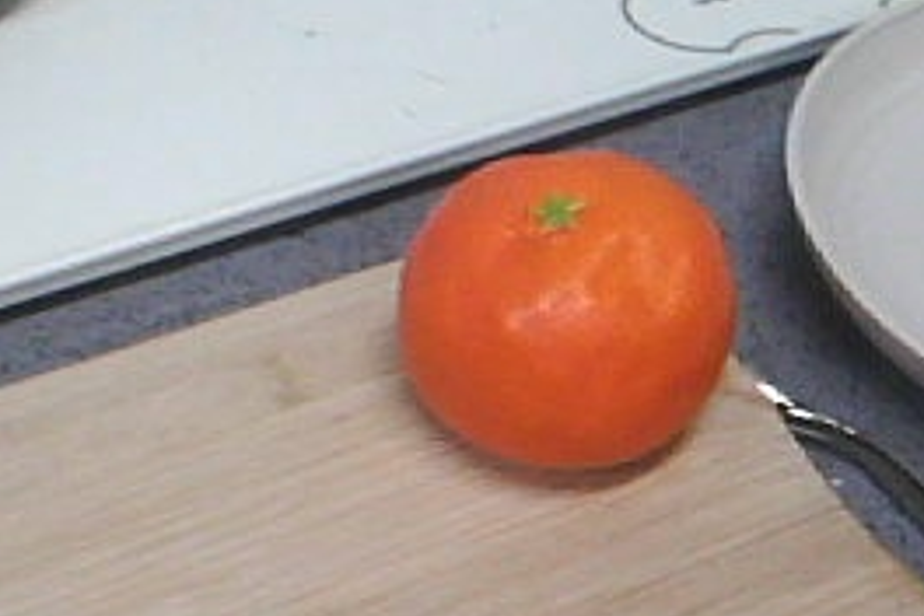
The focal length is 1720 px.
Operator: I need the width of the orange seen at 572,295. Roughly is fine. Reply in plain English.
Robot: Edge to edge, the orange seen at 572,295 spans 3 inches.
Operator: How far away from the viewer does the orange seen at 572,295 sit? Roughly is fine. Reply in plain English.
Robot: The orange seen at 572,295 appears at a camera distance of 13 inches.
